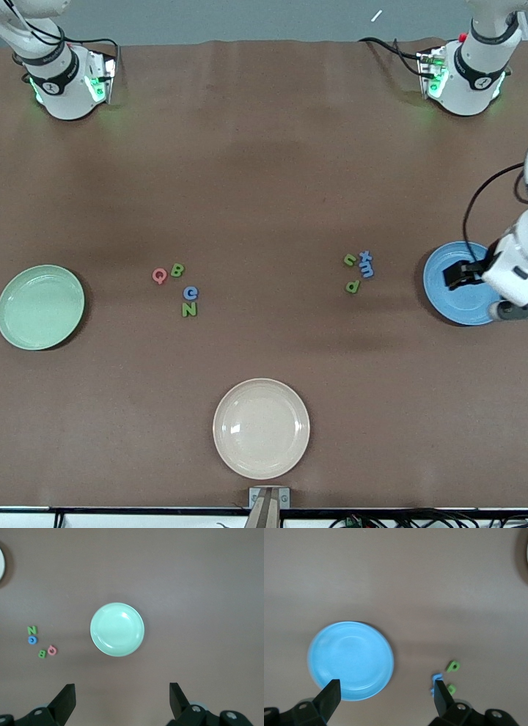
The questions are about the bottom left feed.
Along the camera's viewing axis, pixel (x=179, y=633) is 60.9cm out.
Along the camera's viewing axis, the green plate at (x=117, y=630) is 60.7cm out.
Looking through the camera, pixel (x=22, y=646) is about 62.5cm away.
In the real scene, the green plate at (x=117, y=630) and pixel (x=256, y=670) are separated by 56.2cm, point to point.
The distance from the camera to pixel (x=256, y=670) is 61.6cm.
